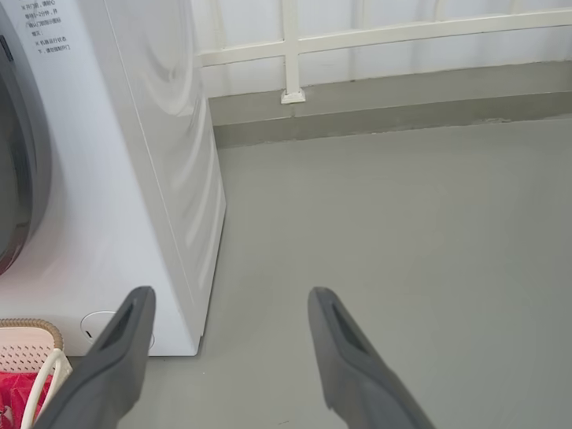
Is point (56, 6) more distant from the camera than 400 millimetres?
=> no
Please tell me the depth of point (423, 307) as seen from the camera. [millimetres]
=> 610
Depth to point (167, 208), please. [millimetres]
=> 436
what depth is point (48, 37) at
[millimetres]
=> 279
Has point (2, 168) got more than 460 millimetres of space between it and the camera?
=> no
